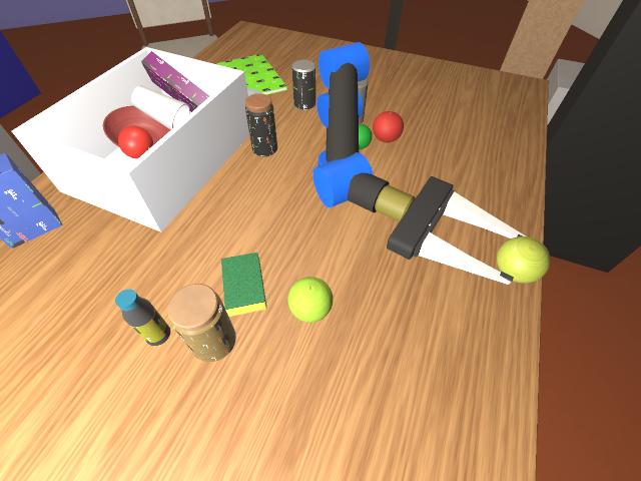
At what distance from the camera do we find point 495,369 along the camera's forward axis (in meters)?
0.607

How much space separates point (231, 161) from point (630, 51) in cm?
121.5

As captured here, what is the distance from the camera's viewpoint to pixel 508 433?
0.548 m

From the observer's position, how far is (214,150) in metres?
0.862

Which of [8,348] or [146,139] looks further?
[146,139]

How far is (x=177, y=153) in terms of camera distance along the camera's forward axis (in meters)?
0.745

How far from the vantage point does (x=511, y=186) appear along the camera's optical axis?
876 mm

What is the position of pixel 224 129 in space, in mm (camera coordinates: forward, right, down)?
(871, -234, -271)

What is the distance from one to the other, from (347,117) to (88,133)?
65.6cm

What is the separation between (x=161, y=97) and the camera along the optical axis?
83.4cm

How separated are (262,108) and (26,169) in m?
1.891

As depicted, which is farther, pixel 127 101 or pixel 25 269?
pixel 127 101

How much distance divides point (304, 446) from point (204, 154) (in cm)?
63.9

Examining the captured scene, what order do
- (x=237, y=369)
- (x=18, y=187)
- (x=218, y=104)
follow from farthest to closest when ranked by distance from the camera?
(x=218, y=104) → (x=18, y=187) → (x=237, y=369)

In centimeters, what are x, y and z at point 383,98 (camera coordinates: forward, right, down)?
(110.8, 19.5, -44.1)

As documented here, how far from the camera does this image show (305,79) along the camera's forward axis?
3.234ft

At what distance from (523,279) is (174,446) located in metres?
0.550

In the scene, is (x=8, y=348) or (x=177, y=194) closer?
(x=8, y=348)

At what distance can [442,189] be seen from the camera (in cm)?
53.8

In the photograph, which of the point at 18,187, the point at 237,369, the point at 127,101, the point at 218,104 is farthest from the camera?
the point at 127,101

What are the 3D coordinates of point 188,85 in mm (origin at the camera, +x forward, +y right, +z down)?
(873, -323, -380)

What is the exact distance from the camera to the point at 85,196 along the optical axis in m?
0.808

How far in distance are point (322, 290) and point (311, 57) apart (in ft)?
3.213
